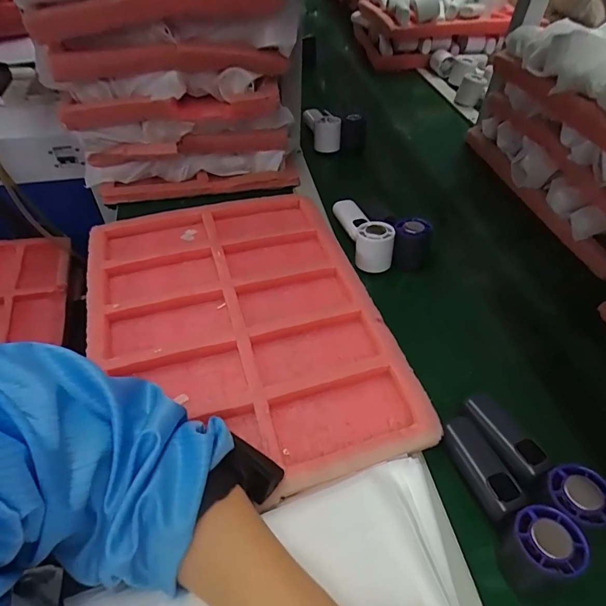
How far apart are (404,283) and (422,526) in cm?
71.9

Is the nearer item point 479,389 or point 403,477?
point 403,477

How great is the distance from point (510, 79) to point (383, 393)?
0.694 meters

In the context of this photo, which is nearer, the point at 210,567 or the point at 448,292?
the point at 210,567

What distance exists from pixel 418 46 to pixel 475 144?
0.543 m

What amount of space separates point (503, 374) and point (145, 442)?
24.23 inches

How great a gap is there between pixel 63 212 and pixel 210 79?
1.638 ft

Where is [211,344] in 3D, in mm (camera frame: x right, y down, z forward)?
(-103, 46, 460)

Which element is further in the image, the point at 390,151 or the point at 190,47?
the point at 390,151

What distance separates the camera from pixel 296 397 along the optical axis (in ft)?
1.418

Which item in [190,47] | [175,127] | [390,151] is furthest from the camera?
[390,151]

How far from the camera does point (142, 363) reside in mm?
442

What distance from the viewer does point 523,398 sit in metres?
0.674

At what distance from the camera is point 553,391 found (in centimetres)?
64.9

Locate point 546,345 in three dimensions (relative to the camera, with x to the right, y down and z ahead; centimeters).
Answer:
(39.5, 7.0, 66.4)

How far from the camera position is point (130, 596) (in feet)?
0.987

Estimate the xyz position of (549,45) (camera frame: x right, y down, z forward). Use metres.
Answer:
(0.402, -0.421, 0.667)

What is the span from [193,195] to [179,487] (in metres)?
0.517

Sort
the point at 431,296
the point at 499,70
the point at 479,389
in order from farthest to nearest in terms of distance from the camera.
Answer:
the point at 431,296
the point at 499,70
the point at 479,389

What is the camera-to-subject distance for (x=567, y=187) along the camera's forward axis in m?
0.653

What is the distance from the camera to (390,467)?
1.232 feet

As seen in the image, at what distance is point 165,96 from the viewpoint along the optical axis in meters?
0.613

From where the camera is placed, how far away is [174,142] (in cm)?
65.4
